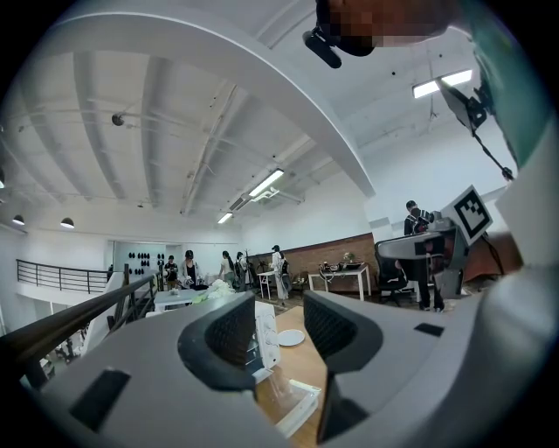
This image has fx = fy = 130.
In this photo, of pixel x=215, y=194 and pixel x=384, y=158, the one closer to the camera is pixel x=384, y=158.
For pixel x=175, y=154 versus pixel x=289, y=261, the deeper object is pixel x=289, y=261.
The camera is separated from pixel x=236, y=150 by 2.68m.
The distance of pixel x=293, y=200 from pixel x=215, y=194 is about 2.74m.
